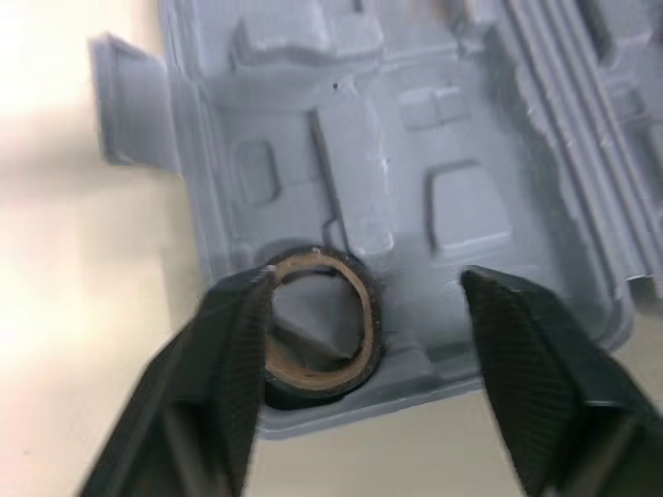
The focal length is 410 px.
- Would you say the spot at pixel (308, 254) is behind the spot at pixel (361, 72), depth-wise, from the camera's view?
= No.
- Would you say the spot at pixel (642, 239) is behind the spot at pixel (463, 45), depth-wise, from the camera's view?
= No.
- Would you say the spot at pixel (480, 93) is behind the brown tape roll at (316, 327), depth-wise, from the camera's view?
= Yes.
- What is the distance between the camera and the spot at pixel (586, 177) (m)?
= 0.130
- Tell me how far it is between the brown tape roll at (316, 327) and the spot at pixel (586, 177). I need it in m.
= 0.098
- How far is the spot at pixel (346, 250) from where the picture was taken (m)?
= 0.125
